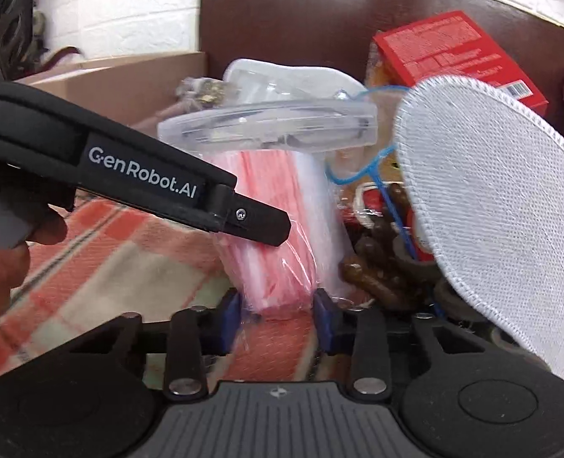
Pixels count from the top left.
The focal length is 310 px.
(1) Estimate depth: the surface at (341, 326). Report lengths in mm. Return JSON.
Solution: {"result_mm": 99}
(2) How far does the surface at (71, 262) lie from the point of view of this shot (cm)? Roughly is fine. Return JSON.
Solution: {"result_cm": 20}
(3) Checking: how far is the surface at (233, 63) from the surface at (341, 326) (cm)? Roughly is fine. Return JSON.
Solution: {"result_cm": 42}
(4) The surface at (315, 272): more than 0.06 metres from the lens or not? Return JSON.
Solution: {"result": true}
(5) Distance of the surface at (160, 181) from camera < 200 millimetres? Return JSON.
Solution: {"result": true}
